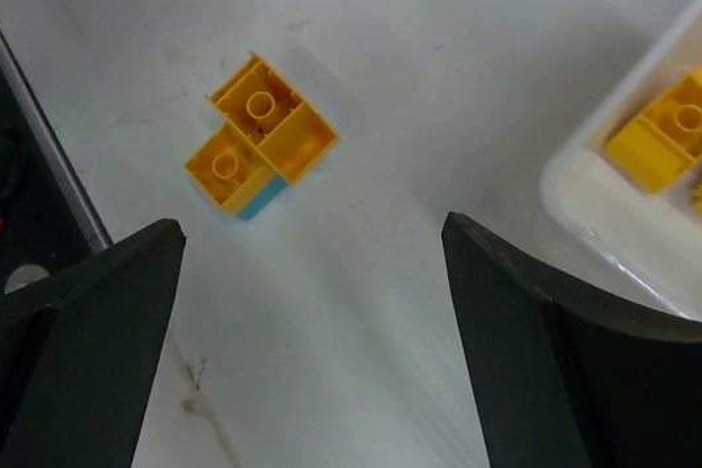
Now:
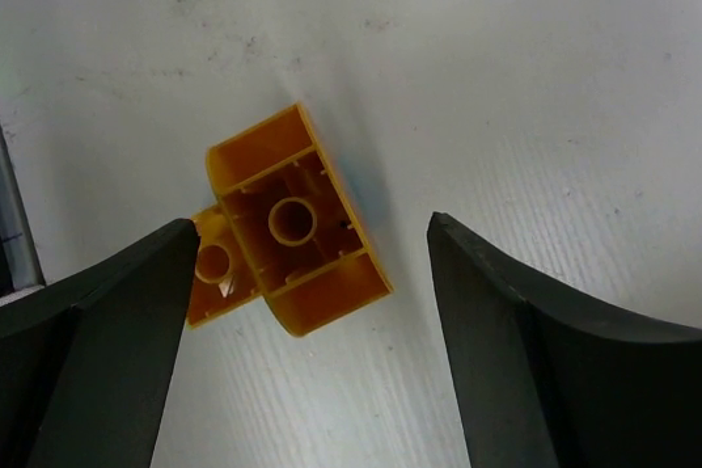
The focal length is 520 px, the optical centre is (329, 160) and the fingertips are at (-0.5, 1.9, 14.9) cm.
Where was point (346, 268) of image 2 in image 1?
[297, 113]
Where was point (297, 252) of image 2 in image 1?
[268, 119]
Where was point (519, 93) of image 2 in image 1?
[392, 33]
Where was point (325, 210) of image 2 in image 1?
[276, 91]
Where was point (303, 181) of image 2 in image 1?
[260, 81]
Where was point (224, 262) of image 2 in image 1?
[232, 161]
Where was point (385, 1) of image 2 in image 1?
[297, 11]
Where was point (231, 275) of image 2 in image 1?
[237, 166]
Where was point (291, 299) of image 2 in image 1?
[271, 142]
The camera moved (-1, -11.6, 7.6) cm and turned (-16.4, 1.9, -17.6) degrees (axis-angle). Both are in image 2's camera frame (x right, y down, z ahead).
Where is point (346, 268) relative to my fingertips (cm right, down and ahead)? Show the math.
Match in image 1: (297, 113)
Lens distortion: small
Without the rotation = (297, 113) rotated by (16.4, -1.9, 17.6) degrees = (318, -54)
Shift in y = -54 - 268 = -322 px
Pixels from centre = -54 - 160 = -214 px
Depth = (focal length * move down - pixels from centre * move ahead) / shift = (520 * (-11.6) - (-214) * 7.6) / (-322) = (-6032 - (-1626.4)) / (-322) = -4405.6 / (-322) = 13.7 cm
Right of the camera = (x - centre x) * depth / focal length = (346 - 329) * 13.7 / 520 = 0.4 cm
Down from the camera = (y - centre y) * depth / focal length = (268 - 160) * 13.7 / 520 = 2.8 cm
From the fingertips = (right, down, depth) - fingertips = (0.4, 2.8, 13.7) - (-0.5, 1.9, 14.9) = (0.9, 0.9, -1.2) cm
If I closed now, would that point be between the fingertips? yes
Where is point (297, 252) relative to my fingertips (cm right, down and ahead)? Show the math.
Match in image 1: (268, 119)
Lens distortion: small
Without the rotation = (268, 119) rotated by (16.4, -1.9, 17.6) degrees = (286, -58)
Shift in y = -58 - 252 = -310 px
Pixels from centre = -58 - 160 = -218 px
Depth = (focal length * move down - pixels from centre * move ahead) / shift = (520 * (-11.6) - (-218) * 7.6) / (-310) = (-6032 - (-1656.8)) / (-310) = -4375.2 / (-310) = 14.1 cm
Right of the camera = (x - centre x) * depth / focal length = (297 - 329) * 14.1 / 520 = -0.9 cm
Down from the camera = (y - centre y) * depth / focal length = (252 - 160) * 14.1 / 520 = 2.5 cm
From the fingertips = (right, down, depth) - fingertips = (-0.9, 2.5, 14.1) - (-0.5, 1.9, 14.9) = (-0.4, 0.6, -0.8) cm
If I closed now, would that point be between the fingertips? yes
